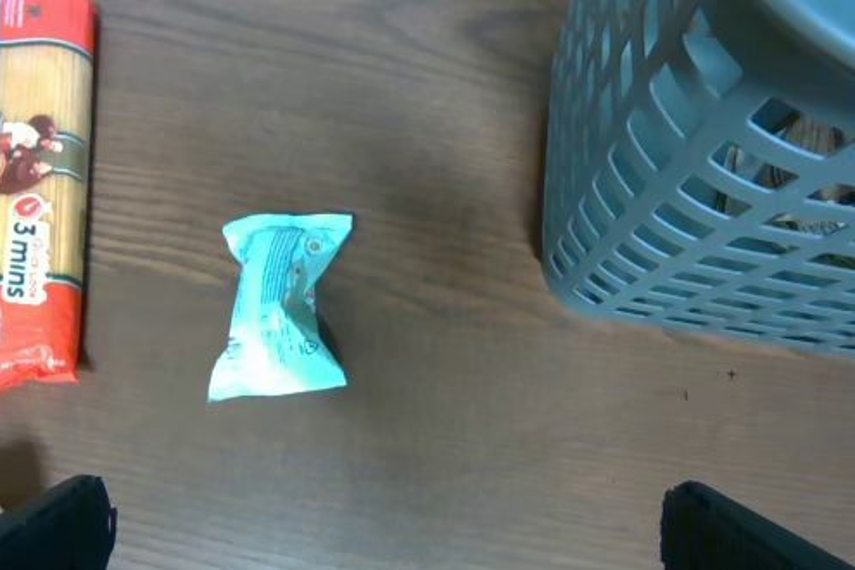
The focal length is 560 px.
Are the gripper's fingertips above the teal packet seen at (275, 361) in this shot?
No.
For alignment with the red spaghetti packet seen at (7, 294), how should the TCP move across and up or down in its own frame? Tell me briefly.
You'd move 8.9 in to the left and 2.5 in down.
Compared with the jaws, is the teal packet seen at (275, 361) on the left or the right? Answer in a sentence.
Compared with the jaws, the teal packet seen at (275, 361) is off to the left.
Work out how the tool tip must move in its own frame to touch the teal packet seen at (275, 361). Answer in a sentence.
It's 2.6 in to the left, 3.8 in down and 8.2 in forward.
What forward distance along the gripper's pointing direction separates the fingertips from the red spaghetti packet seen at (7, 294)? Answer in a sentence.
The approach depth from the fingertips to the red spaghetti packet seen at (7, 294) is about 9.1 in.
